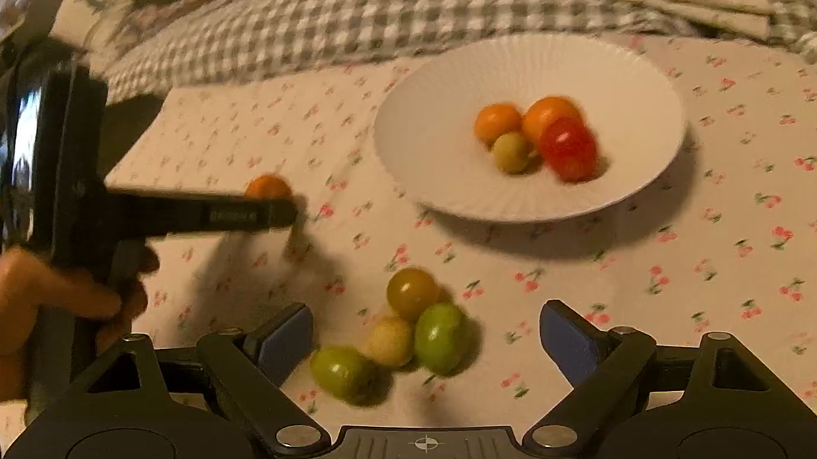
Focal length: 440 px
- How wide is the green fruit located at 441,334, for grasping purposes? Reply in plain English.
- The true width of the green fruit located at 441,334 is 2.6 cm.
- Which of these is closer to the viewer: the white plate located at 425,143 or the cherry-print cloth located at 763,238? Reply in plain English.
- Depth-wise, of the white plate located at 425,143 and the cherry-print cloth located at 763,238, the nearer is the cherry-print cloth.
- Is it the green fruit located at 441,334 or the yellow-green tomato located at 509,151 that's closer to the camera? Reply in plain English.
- Between the green fruit located at 441,334 and the yellow-green tomato located at 509,151, the one more in the foreground is the green fruit.
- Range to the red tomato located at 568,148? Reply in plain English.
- The camera sees the red tomato located at 568,148 at a depth of 24.0 cm.
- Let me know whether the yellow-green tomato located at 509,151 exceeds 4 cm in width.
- No.
